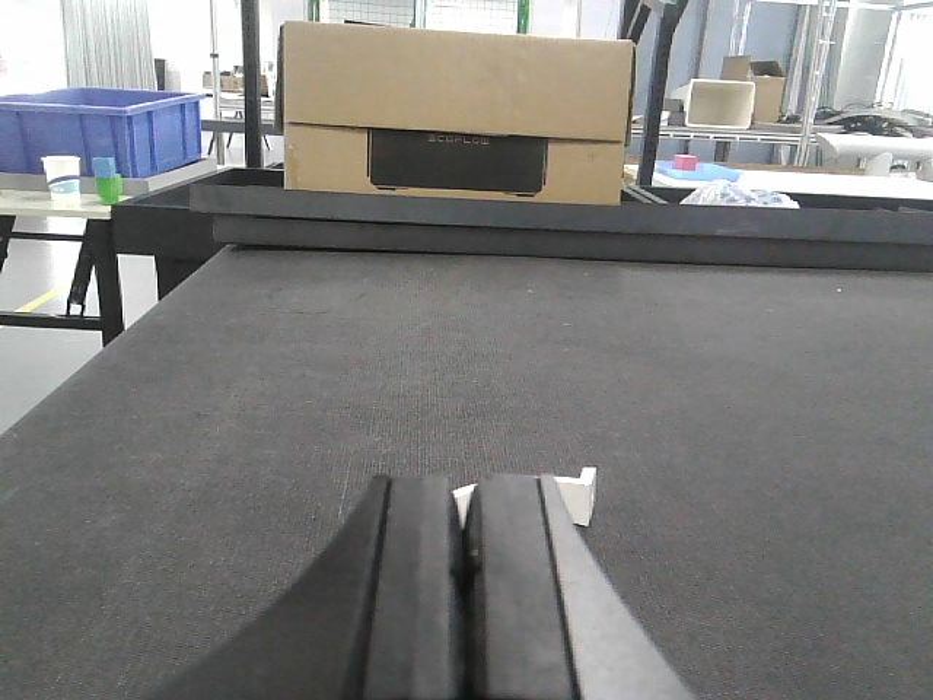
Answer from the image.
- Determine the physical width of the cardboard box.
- 8.2 inches.
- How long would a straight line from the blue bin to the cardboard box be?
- 33.2 inches.
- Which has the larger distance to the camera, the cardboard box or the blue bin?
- The blue bin.
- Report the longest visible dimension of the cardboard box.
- 17.7 inches.
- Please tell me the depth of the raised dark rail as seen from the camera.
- 37.5 inches.
